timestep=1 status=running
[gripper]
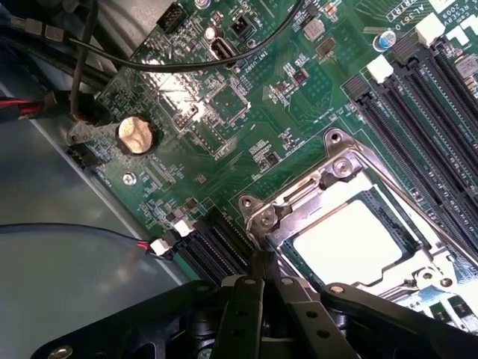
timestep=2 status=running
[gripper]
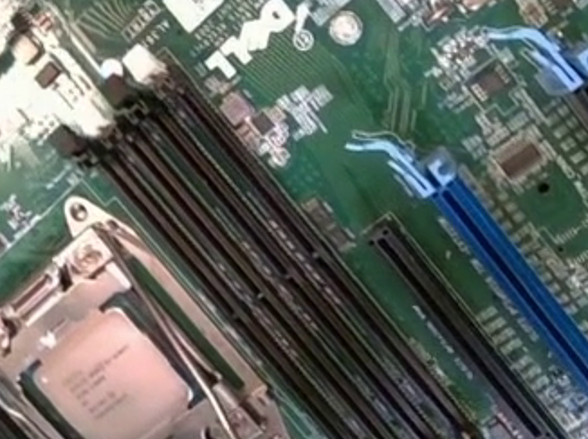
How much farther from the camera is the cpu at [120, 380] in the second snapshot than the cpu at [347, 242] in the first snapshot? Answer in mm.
77
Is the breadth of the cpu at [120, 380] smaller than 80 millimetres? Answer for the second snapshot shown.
yes
